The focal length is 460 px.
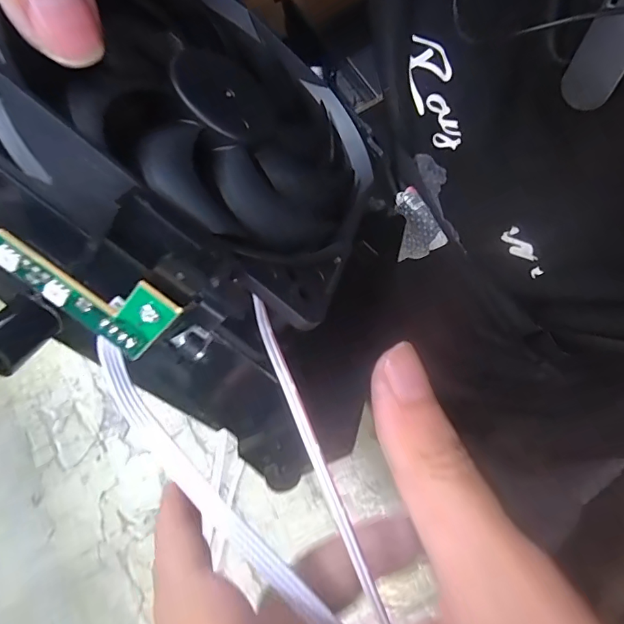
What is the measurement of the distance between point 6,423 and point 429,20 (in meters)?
0.363

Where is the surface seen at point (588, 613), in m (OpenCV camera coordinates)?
(0.054, 0.057, 0.098)

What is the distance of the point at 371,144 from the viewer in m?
0.188

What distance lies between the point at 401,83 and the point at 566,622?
0.255 meters

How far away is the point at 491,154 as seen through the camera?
214 mm

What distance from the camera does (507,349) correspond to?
317 millimetres

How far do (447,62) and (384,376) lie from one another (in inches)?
7.22

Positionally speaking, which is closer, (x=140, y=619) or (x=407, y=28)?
(x=407, y=28)

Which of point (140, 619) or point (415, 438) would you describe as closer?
point (415, 438)

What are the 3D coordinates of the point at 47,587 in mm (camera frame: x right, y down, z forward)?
(-160, 162, 307)

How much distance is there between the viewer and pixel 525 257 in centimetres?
23.1

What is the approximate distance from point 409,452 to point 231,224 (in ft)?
0.241

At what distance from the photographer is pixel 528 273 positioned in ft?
0.777

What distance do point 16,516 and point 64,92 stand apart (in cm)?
30.0

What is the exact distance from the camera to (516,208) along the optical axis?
0.216 m

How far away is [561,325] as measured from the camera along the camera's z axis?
242mm

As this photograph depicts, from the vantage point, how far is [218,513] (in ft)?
0.416

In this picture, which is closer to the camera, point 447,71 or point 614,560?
point 447,71

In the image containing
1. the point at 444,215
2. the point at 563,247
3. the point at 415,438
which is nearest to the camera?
the point at 415,438

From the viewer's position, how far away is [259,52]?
0.180 metres

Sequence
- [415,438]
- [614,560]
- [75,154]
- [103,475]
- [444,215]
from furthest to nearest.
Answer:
[614,560] > [103,475] > [444,215] > [415,438] > [75,154]

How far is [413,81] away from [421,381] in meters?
0.195

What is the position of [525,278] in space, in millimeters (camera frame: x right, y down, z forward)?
(114, -20, 241)
